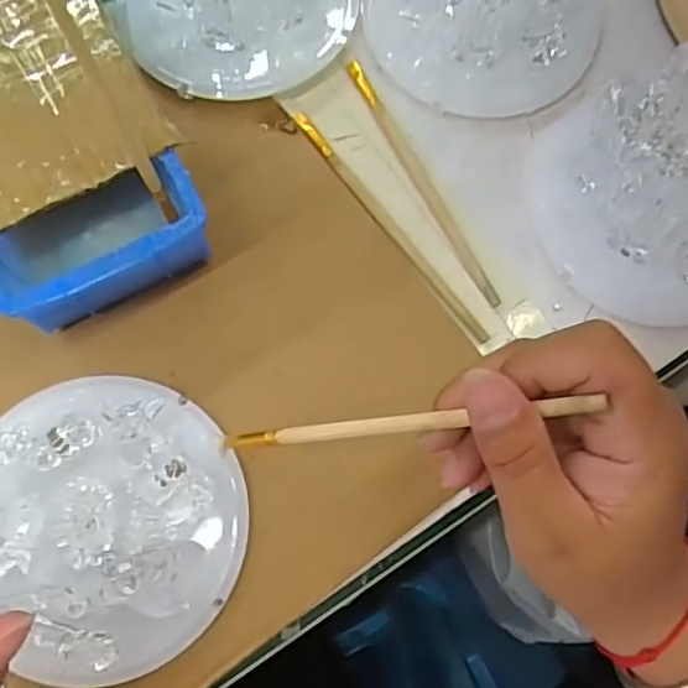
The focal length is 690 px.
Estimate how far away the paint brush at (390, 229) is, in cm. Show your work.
Edge pixels: (295, 114), (485, 341)
Physical span across the view ~ 15.2 cm
Span in pixels = sqrt((485 - 295)**2 + (341 - 114)**2) = 296 px
Distance = focal length * physical span / span in pixels = 690 * 15.2 / 296 = 35.4 cm
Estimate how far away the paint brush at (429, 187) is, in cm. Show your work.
Edge pixels: (349, 60), (497, 306)
Physical span across the view ~ 15.1 cm
Span in pixels = sqrt((497 - 349)**2 + (306 - 60)**2) = 287 px
Distance = focal length * physical span / span in pixels = 690 * 15.1 / 287 = 36.3 cm
